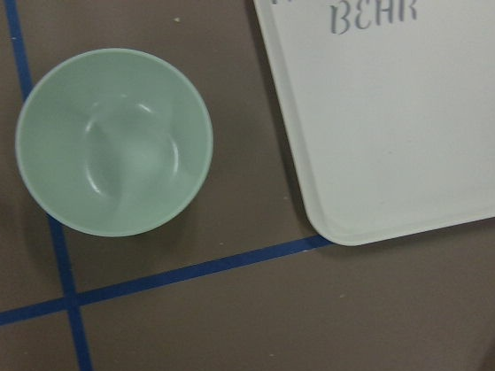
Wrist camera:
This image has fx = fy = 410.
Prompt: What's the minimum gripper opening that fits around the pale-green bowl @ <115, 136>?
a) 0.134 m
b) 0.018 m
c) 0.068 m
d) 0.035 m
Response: a

